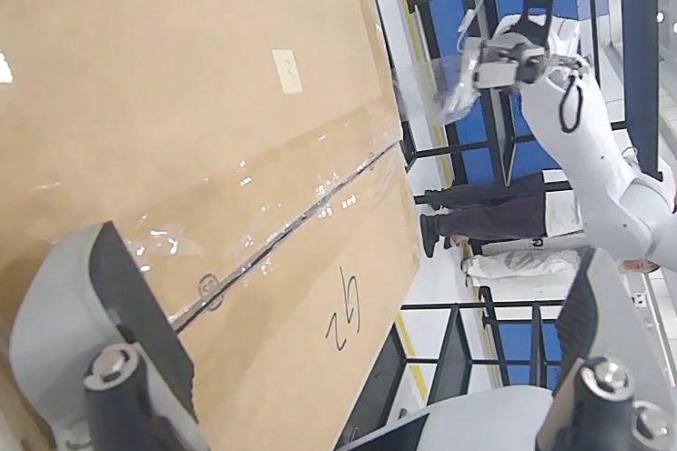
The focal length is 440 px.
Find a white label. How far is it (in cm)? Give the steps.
Position in the image: (283, 57)
Edges: (281, 50), (294, 93)
Size in the image = √((294 - 281)² + (93 - 50)²) = 45 px
True size ≈ 2.0 cm
Distance = focal length × true size / size in the image = 440 × 2.0 / 45 = 19.6 cm
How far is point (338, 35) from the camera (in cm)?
25.7
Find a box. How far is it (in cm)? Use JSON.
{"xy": [24, 77], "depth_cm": 9.6}
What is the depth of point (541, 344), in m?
1.724
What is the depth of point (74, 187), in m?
0.106
